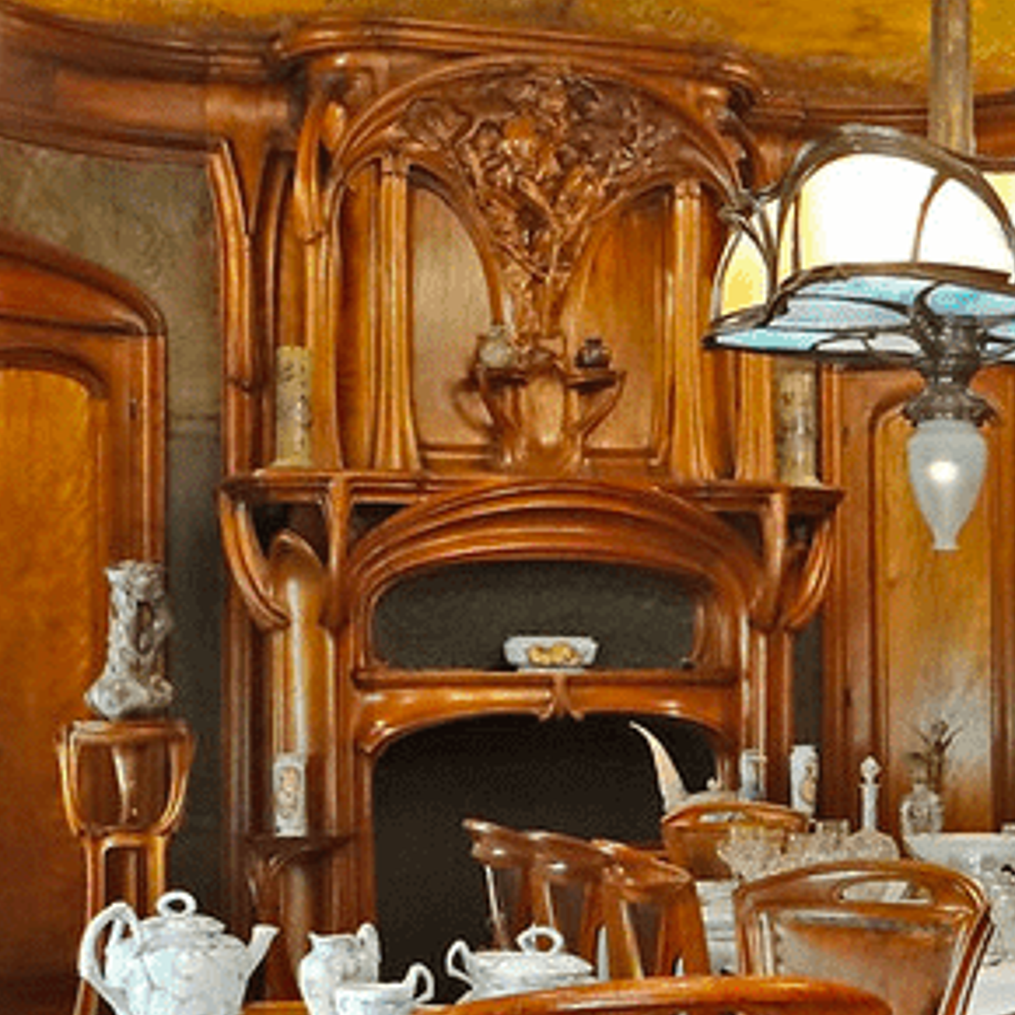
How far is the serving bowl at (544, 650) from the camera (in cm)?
694.9
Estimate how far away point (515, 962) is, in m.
2.502
